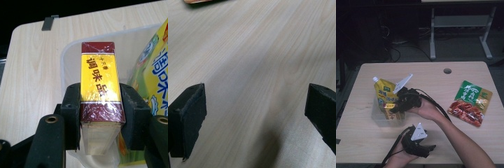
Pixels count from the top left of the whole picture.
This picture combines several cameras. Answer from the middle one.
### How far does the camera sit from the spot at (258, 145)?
0.122 meters.

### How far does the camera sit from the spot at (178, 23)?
0.188 meters.

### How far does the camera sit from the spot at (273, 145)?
0.123 meters.

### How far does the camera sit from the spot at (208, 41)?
0.176 meters.

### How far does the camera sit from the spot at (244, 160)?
0.115 meters.

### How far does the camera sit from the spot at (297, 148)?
0.124 meters.

